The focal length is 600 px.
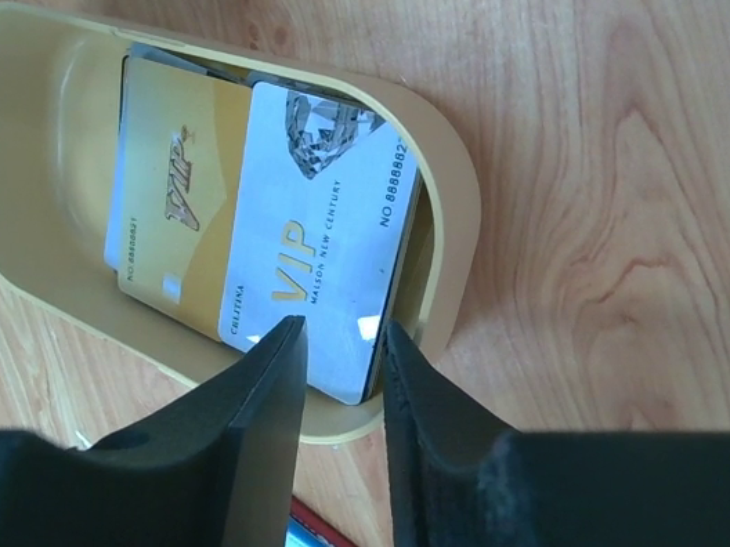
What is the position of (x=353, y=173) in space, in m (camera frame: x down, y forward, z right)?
(-0.027, 0.161, -0.003)

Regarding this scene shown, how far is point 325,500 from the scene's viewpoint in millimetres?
233

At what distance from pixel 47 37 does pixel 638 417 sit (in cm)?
23.9

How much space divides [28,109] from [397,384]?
0.682 feet

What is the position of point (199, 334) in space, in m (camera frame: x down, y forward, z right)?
(0.021, 0.210, -0.058)

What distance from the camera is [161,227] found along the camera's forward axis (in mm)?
205

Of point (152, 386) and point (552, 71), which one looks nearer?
point (552, 71)

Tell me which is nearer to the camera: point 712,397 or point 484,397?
point 712,397

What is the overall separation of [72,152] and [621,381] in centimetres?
22.6

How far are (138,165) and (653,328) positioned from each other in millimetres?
169

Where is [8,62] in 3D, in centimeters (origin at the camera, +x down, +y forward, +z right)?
(-7.7, 21.3, -13.0)

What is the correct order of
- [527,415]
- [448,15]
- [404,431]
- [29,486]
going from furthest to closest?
1. [527,415]
2. [448,15]
3. [404,431]
4. [29,486]

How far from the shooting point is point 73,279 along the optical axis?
23.0 centimetres

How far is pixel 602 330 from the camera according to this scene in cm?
16.8

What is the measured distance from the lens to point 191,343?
0.206 m

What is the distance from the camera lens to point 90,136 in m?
0.240

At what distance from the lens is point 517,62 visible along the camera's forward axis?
16.0 cm

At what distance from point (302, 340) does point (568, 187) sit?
83 mm

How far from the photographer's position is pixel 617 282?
0.534 ft

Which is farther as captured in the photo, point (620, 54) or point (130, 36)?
point (130, 36)

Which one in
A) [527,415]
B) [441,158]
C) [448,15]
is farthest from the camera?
[527,415]

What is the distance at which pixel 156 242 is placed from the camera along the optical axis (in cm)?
20.8

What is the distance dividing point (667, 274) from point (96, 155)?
214mm
